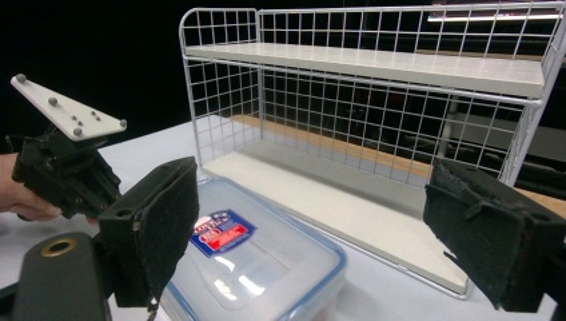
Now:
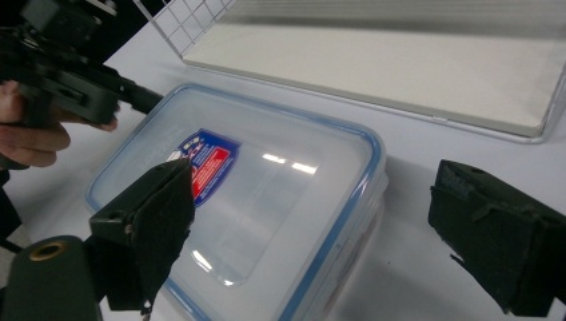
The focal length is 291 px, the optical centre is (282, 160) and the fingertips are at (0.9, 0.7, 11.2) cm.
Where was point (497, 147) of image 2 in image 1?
[439, 296]
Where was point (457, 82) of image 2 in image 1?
[413, 245]
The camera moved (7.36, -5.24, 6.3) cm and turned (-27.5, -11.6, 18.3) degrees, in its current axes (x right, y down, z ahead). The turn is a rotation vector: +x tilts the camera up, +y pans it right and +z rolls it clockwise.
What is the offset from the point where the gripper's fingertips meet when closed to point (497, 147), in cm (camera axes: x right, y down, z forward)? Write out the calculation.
In image 1: (439, 296)
Lens distortion: small
With the camera's turn undone = (439, 296) rotated by (27.5, 11.6, -18.3) degrees = (528, 89)
Disparity in y = 89 - 147 = -58 px
Pixels from centre = 89 - 160 = -71 px
Depth = (focal length * move down - pixels from centre * move ahead) / disparity = (291 * (-5.24) - (-71) * 6.3) / (-58) = (-1524.84 - (-447.3)) / (-58) = -1077.54 / (-58) = 18.6 cm
Right of the camera = (x - centre x) * depth / focal length = (497 - 282) * 18.6 / 291 = 13.7 cm
Down from the camera = (y - centre y) * depth / focal length = (147 - 160) * 18.6 / 291 = -0.8 cm
From the fingertips = (right, down, depth) - fingertips = (13.7, -0.8, 18.6) - (0.9, 0.7, 11.2) = (12.8, -1.5, 7.4) cm
Is that point where the fingertips would close? no
